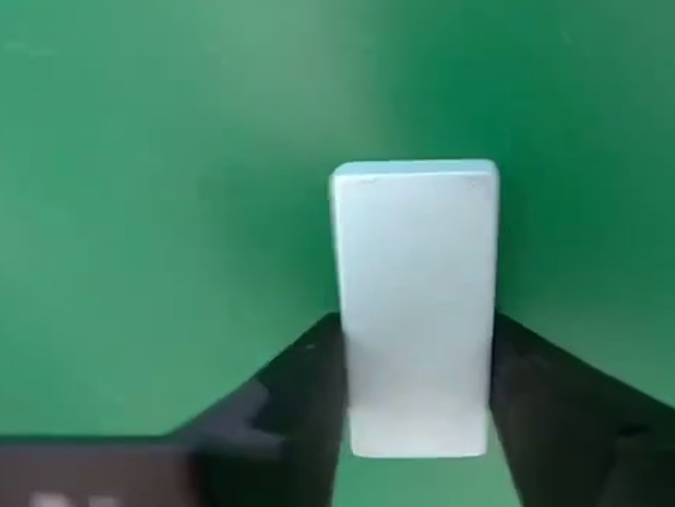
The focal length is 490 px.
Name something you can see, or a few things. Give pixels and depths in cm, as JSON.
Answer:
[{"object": "pale mint bar block", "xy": [414, 270], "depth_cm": 9.0}]

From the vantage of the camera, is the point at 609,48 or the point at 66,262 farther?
the point at 66,262

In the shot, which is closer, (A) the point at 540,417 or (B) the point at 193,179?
(A) the point at 540,417

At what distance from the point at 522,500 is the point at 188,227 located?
0.279ft

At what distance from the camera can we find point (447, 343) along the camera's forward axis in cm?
9.4

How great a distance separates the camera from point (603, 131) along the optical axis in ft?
0.284

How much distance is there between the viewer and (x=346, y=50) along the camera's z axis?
9.1 cm

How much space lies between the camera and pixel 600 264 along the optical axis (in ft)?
0.309

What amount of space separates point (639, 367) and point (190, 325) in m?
0.101

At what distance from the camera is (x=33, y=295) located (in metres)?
0.121

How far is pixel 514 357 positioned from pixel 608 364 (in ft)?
0.108

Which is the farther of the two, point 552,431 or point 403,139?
point 403,139

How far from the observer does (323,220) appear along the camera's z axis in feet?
0.334

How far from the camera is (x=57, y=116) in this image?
0.345 feet

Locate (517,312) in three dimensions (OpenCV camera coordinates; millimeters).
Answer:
(38, 12, 101)

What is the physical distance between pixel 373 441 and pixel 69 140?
0.090m

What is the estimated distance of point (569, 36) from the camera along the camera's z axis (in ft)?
0.272

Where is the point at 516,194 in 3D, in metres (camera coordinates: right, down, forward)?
(0.035, -0.011, 0.093)
